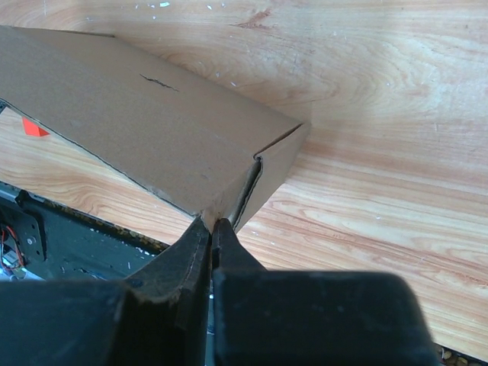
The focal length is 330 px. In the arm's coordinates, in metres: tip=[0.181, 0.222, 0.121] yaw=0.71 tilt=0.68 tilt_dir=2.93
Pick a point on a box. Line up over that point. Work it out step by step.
Box: pixel (197, 142)
Going straight down, the gripper lands at: (284, 159)
Offset right in the picture ≈ -0.012 m
Offset up in the picture ≈ 0.034 m
Picture right, in the arm's axes = (cos(yaw), sin(yaw)) = (cos(0.71), sin(0.71)) = (0.758, 0.652)
Picture up, in the arm's axes = (-sin(yaw), cos(yaw)) = (-0.652, 0.758)
Move = offset right × picture right + offset up × picture up = -0.012 × (0.758, 0.652) + 0.034 × (-0.652, 0.758) = (-0.031, 0.018) m
Target = tip + move = (0.181, 0.222) + (-0.031, 0.018) = (0.150, 0.240) m
Length of the move = √((-0.031)² + 0.018²) = 0.036 m
Lined up before the move (within 0.02 m)? 0.036 ≥ 0.02, so no
